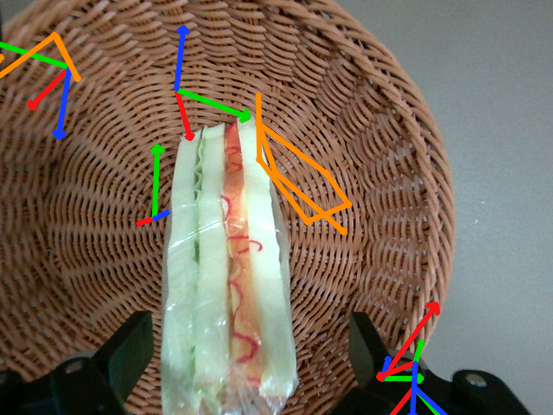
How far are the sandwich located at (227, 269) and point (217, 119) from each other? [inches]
Somewhere around 4.5 inches.
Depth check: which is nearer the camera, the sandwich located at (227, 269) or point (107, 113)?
The sandwich located at (227, 269).
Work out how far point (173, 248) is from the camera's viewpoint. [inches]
That's 5.9 inches.
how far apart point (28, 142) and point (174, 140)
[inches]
Best guess: 3.4 inches.
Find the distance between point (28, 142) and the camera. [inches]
8.0 inches, roughly.
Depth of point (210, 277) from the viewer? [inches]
I'd say 5.4 inches.
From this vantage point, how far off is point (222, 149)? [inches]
Its depth is about 7.1 inches.
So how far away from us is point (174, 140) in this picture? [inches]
The depth is 8.5 inches.
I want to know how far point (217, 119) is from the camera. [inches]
Close to 8.4 inches.
